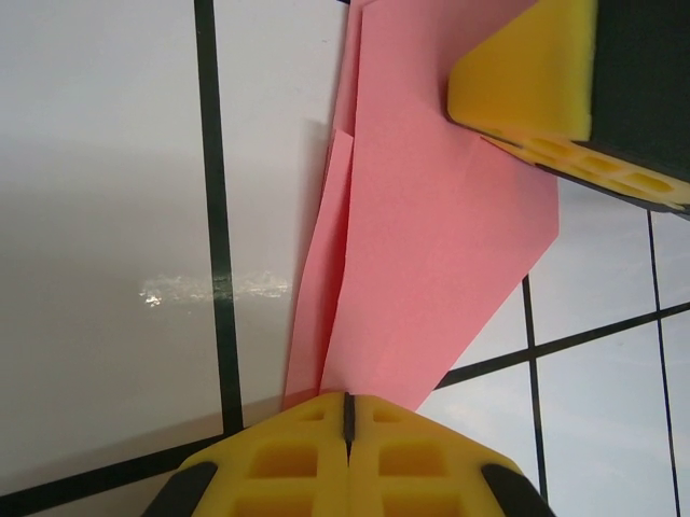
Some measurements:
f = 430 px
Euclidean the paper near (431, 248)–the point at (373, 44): 55 mm
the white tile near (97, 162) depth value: 74 mm
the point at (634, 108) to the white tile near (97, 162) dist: 102 mm
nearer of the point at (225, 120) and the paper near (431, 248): the point at (225, 120)
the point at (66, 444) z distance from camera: 69 mm
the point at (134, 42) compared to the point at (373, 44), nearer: the point at (134, 42)
